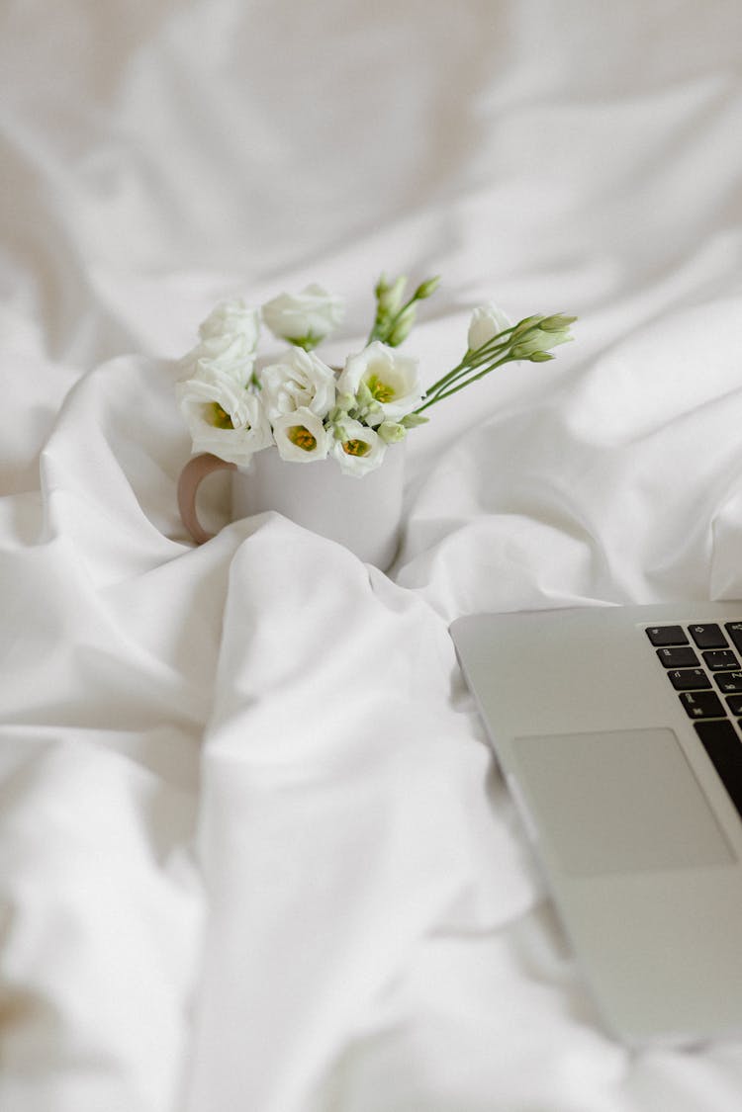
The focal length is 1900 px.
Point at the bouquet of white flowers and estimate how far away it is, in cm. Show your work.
Position in the image: (324, 390)
Opposite edges: (180, 400), (571, 337)
Span in the image = √((571 − 180)² + (400 − 337)²) = 396 px
Actual span ≈ 19.9 cm
Depth = focal length × actual span / span in the image = 1900 × 19.9 / 396 = 95.5 cm
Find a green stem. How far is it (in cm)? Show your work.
Position in the image: (462, 384)
Opposite edges: (415, 411), (510, 356)
Span in the image = √((510 − 415)² + (411 − 356)²) = 110 px
Actual span ≈ 5.7 cm
Depth = focal length × actual span / span in the image = 1900 × 5.7 / 110 = 98.5 cm
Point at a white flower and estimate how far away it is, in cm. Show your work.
Position in the image: (224, 416)
Opposite edges: (188, 380), (257, 451)
Span in the image = √((257 − 188)² + (451 − 380)²) = 99 px
Actual span ≈ 5.0 cm
Depth = focal length × actual span / span in the image = 1900 × 5.0 / 99 = 96.0 cm
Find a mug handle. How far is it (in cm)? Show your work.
Position in the image: (191, 490)
Opposite edges: (191, 536), (205, 452)
Span in the image = √((205 − 191)² + (536 − 452)²) = 85 px
Actual span ≈ 4.6 cm
Depth = focal length × actual span / span in the image = 1900 × 4.6 / 85 = 102.8 cm
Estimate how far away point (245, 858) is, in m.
0.821
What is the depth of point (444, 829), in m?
0.854
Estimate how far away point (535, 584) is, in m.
1.006
